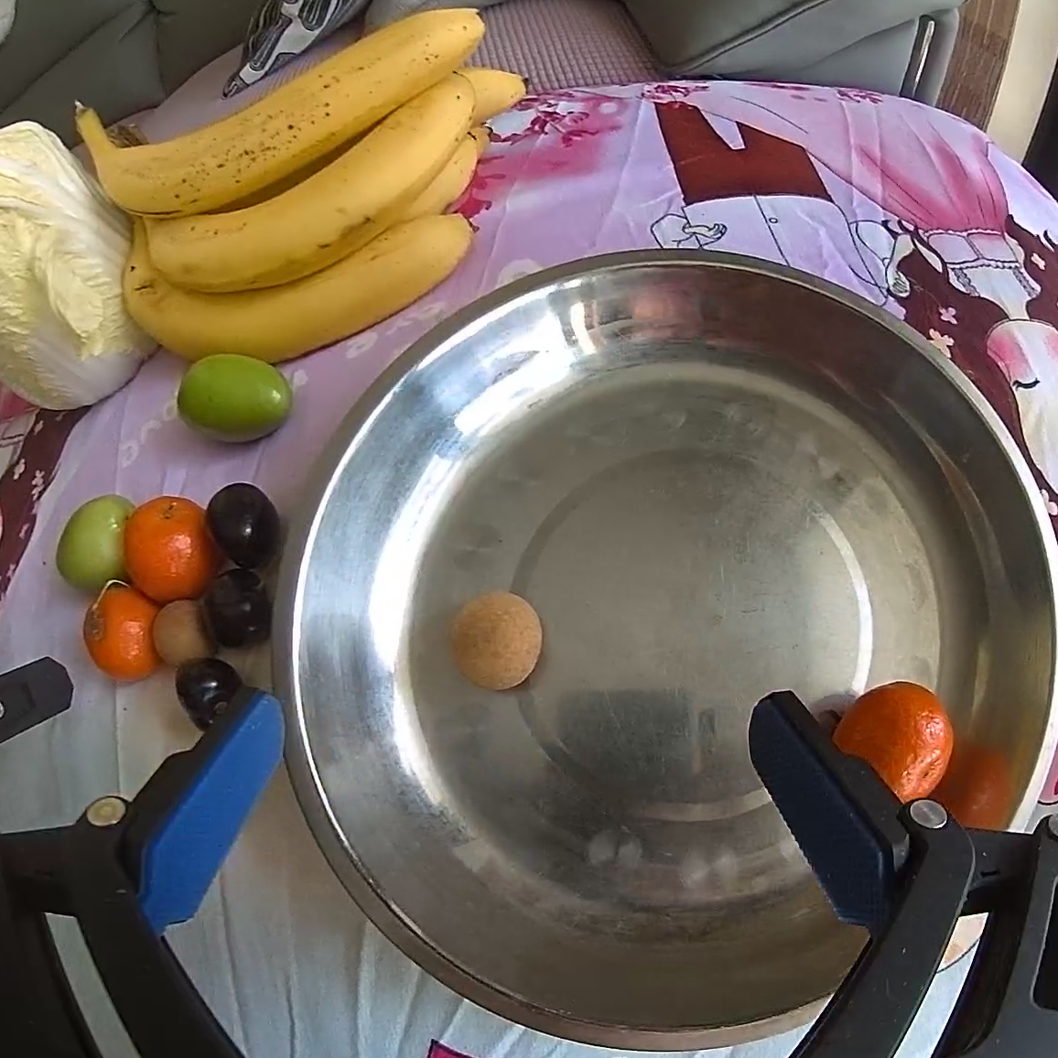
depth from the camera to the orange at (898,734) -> The camera is 11.1cm from the orange at (898,734).
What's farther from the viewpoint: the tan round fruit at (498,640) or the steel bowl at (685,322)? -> The steel bowl is deeper.
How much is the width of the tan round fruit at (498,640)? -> I'd put it at 2.6cm.
